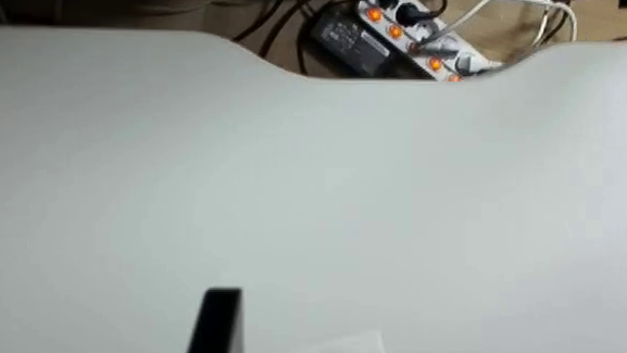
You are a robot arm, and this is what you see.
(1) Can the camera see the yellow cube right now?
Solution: No.
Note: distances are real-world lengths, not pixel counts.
(2) Now find how far the point at 243,261 is from the point at 41,95.
Solution: Around 17.7 centimetres.
(3) Give me the range from the camera to the power strip at 422,34.
Solution: Around 128.9 centimetres.
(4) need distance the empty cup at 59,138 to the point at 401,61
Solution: No empty cup in view.
